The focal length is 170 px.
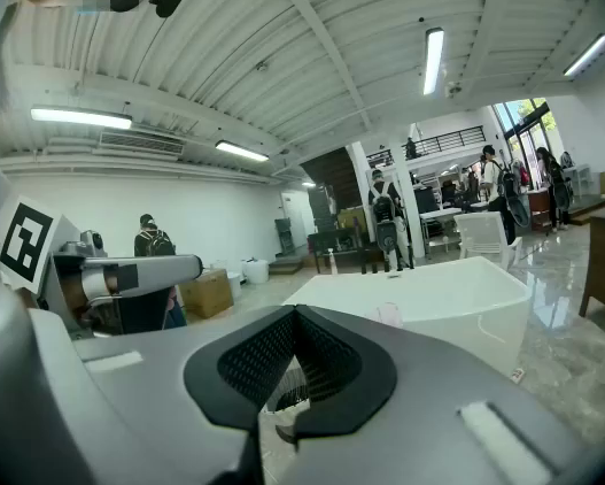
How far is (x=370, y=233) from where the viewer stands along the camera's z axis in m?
3.612

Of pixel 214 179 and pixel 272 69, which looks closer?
pixel 272 69

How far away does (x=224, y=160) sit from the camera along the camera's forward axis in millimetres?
3288

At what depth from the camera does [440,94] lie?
1930mm

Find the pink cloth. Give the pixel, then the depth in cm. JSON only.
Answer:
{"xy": [389, 314], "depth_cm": 78.5}

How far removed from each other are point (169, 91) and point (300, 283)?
3.493 m

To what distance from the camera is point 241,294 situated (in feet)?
10.402

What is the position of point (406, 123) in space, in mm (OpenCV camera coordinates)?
(2041, -2222, 2563)

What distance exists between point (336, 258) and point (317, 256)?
44.1 cm

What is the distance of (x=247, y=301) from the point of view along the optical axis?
278.9 centimetres

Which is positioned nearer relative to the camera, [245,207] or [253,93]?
[253,93]

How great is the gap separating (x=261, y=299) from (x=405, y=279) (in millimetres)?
2278

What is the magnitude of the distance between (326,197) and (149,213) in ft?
11.750

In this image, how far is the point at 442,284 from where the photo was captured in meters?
0.917

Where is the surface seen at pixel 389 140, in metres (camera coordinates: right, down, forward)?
(1.728, -1.941, 2.820)

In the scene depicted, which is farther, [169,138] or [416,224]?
[416,224]

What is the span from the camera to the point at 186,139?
1907 millimetres

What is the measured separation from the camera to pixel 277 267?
14.305 feet

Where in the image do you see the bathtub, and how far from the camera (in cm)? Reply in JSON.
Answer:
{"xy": [435, 299], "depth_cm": 81.6}
